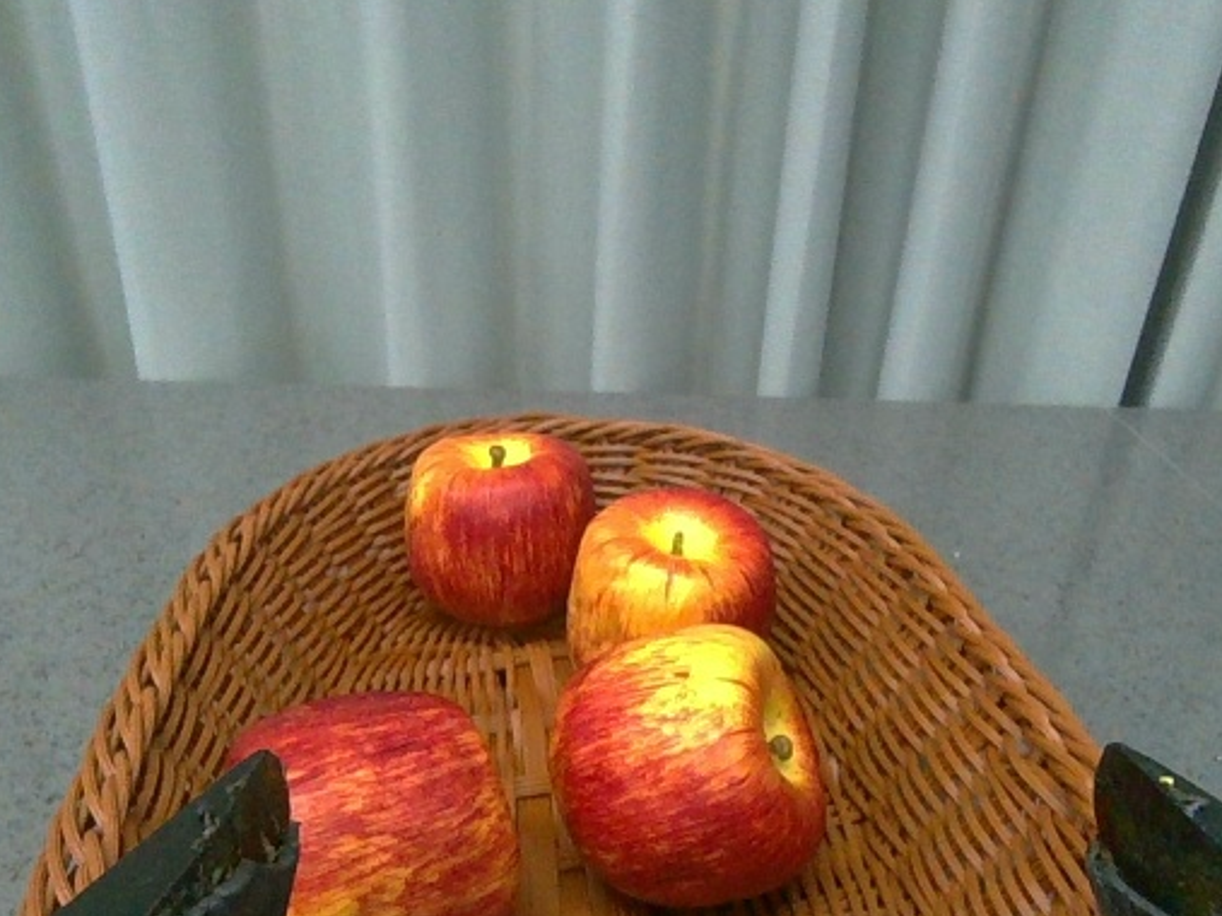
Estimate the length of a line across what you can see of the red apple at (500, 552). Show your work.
Physical size ≈ 6.9 cm
Edge pixels: (500, 432), (500, 625)
Size in pixels = 625 − 432 = 193 px
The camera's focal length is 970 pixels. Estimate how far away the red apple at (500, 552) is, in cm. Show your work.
Distance = focal length × physical size / size in pixels = 970 × 6.9 / 193 = 34.7 cm
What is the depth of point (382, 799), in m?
0.20
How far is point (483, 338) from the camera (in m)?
0.63
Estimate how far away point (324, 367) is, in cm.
65.0
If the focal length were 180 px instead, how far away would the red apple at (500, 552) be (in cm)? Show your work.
Distance = focal length × physical size / size in pixels = 180 × 6.9 / 193 = 6.4 cm
